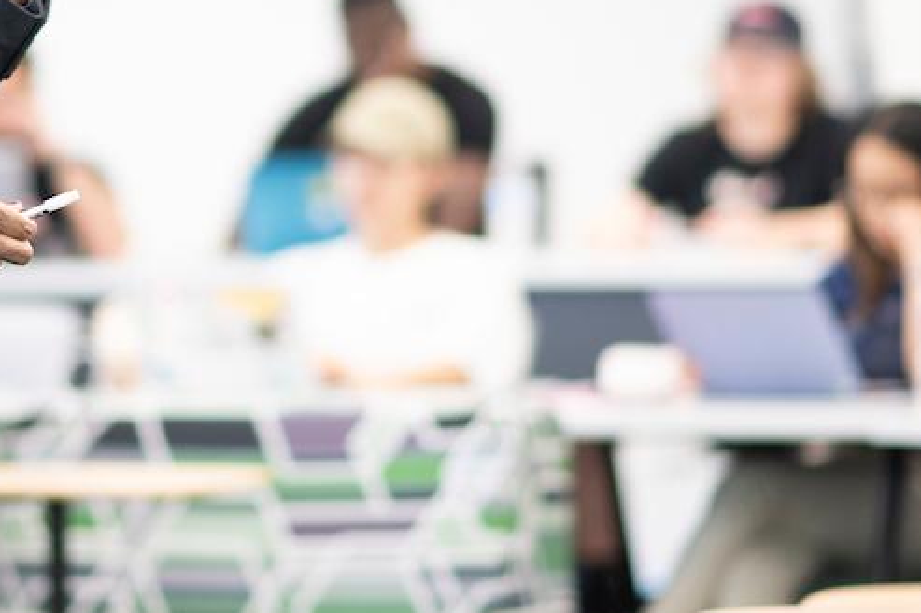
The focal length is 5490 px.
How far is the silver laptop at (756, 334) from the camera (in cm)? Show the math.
Edges: (667, 342), (847, 339)
Physical size ≈ 26.3 cm
Size in pixels = √((847 - 667)² + (342 - 339)²) = 180 px
Depth = focal length · physical size / size in pixels = 5490 · 26.3 / 180 = 802.1 cm
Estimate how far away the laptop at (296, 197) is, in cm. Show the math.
Edges: (235, 224), (345, 224)
Physical size ≈ 25.9 cm
Size in pixels = 345 - 235 = 110 px
Depth = focal length · physical size / size in pixels = 5490 · 25.9 / 110 = 1292.6 cm
